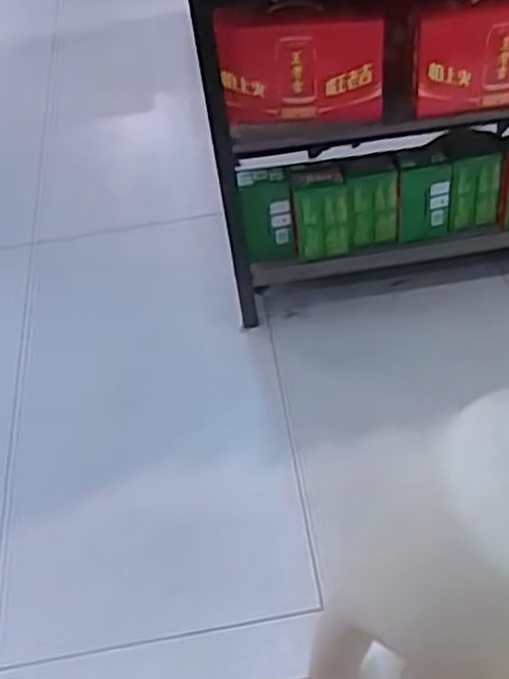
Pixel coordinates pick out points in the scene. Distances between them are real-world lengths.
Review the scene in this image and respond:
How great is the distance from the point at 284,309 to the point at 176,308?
36.7 cm

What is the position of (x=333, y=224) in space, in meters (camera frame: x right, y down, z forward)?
(0.168, -0.246, 1.749)

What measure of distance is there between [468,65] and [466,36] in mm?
58

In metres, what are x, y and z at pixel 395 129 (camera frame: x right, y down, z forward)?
(0.272, -0.405, 1.572)

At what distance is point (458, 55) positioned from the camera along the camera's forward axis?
146.7 centimetres

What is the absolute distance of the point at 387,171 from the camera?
5.495 feet

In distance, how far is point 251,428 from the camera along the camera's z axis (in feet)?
6.16

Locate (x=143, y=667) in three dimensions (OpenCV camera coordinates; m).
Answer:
(-0.194, 0.575, 1.475)

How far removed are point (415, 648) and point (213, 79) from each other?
1.33 m

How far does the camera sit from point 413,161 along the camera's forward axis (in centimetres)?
165.8

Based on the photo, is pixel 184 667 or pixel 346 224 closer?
pixel 184 667

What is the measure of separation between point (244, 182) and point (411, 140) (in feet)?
1.16

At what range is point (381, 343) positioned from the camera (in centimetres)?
198.0

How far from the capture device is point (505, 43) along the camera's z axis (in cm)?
145.3

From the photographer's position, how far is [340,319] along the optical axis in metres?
1.97

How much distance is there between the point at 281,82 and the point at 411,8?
0.898 ft

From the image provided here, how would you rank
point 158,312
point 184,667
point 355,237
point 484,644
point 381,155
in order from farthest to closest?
1. point 158,312
2. point 355,237
3. point 381,155
4. point 184,667
5. point 484,644

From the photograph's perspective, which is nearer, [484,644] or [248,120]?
[484,644]

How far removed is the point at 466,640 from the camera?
354 mm

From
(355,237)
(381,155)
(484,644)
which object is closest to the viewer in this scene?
(484,644)

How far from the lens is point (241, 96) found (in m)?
1.58

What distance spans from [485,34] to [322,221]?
495 millimetres
